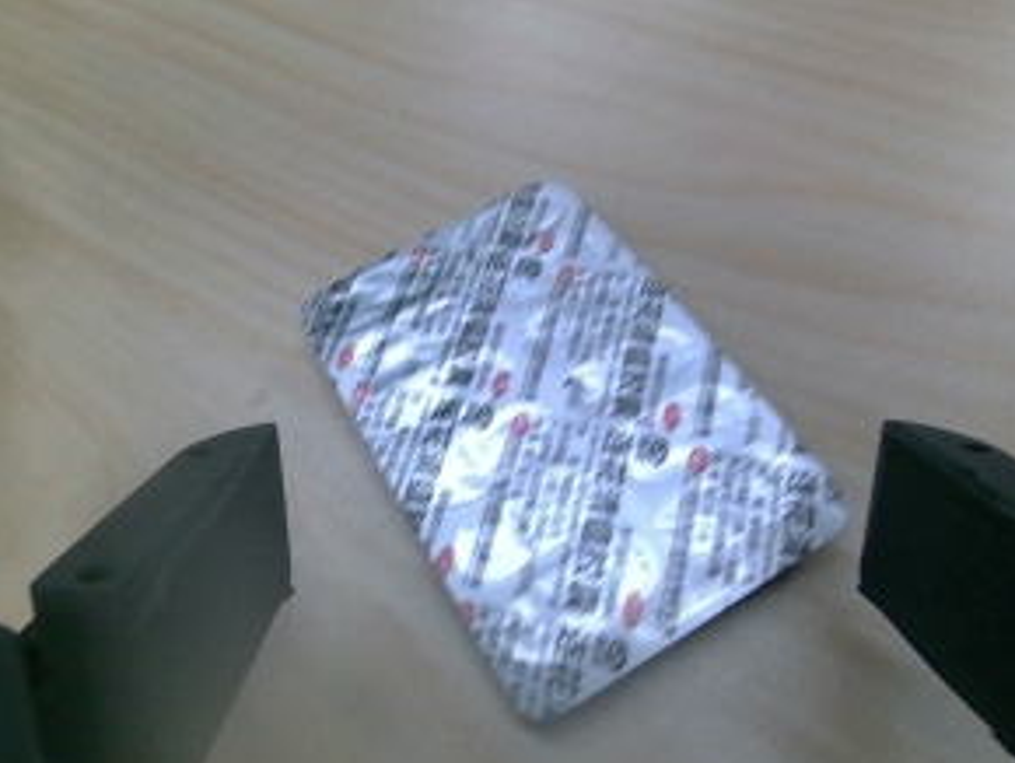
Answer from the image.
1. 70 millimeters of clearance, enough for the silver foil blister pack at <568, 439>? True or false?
true
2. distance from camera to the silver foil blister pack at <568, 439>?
about 0.122 meters
